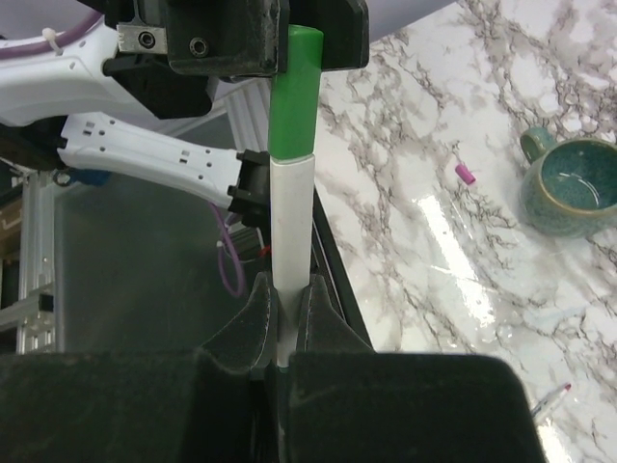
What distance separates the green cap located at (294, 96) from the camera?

8.9 cm

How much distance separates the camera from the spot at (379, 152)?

58.0 cm

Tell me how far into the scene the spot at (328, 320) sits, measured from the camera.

9.5 cm

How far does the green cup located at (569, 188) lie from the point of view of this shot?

46.8 cm

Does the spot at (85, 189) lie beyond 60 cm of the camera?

Yes

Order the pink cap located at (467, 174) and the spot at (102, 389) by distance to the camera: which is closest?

The spot at (102, 389)

